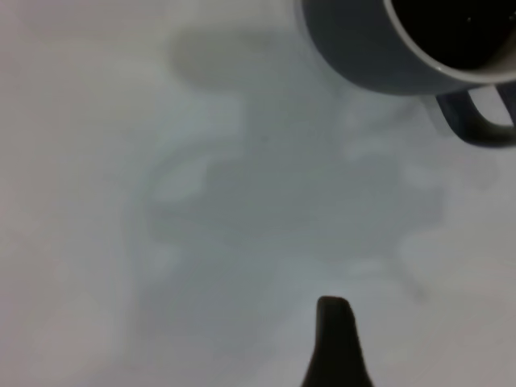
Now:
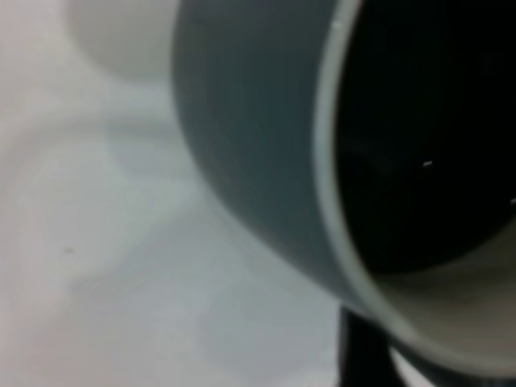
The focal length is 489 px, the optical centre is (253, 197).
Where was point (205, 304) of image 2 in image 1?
[341, 199]
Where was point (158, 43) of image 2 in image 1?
[267, 25]
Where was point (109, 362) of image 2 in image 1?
[287, 252]
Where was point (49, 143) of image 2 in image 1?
[218, 110]
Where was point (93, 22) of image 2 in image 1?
[226, 24]
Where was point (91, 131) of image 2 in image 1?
[240, 95]
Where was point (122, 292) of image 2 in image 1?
[284, 200]
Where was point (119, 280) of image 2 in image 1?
[280, 193]
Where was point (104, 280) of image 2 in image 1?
[270, 194]
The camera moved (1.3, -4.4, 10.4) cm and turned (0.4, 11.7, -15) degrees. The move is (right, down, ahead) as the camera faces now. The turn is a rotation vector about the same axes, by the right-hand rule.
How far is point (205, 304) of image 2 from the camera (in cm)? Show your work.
Same point in image 1: (341, 199)
Lens distortion: small
Corrected for the turn = (341, 199) rotated by (-0.4, -11.7, 15) degrees = (237, 212)
Parallax in y = 212 - 304 = -92 px
Pixels from centre = 212 - 197 = 15 px
Depth = (focal length * move down - pixels from centre * move ahead) / parallax = (489 * (-4.4) - 15 * 10.4) / (-92) = (-2151.6 - 156) / (-92) = -2307.6 / (-92) = 25.1 cm
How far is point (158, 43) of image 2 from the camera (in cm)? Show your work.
Same point in image 1: (267, 25)
Lens distortion: small
Corrected for the turn = (267, 25) rotated by (-0.4, -11.7, 15) degrees = (212, 24)
Parallax in x = 212 - 158 = 54 px
Pixels from centre = 212 - 253 = -41 px
Depth = (focal length * move right - pixels from centre * move ahead) / parallax = (489 * 1.3 - (-41) * 10.4) / 54 = (635.7 - (-426.4)) / 54 = 1062.1 / 54 = 19.7 cm
